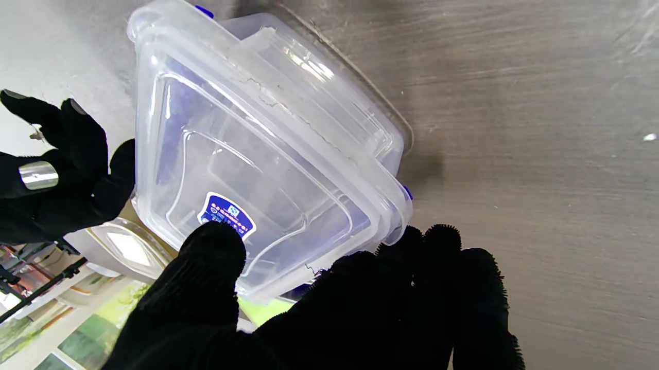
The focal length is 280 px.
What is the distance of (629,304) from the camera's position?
18.0cm

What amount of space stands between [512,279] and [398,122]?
0.490ft

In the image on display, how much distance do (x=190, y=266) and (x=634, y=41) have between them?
179 millimetres

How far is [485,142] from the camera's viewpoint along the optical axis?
0.501 feet

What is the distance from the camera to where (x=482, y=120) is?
14.6 centimetres

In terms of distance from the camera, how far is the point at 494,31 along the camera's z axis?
0.395 feet

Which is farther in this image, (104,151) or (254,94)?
(104,151)

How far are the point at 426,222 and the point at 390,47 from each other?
123mm

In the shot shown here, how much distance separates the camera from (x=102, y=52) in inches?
9.26

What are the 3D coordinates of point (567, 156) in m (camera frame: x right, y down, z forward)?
(0.124, -0.020, 0.140)

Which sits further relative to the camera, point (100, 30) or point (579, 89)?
point (100, 30)

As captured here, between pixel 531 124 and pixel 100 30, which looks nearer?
pixel 531 124

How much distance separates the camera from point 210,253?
0.089 metres

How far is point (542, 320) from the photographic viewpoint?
0.223 meters

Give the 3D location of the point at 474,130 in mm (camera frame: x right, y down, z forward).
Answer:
(82, -35, 151)

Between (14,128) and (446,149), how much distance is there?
0.611 metres

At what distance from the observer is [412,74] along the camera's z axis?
0.479ft
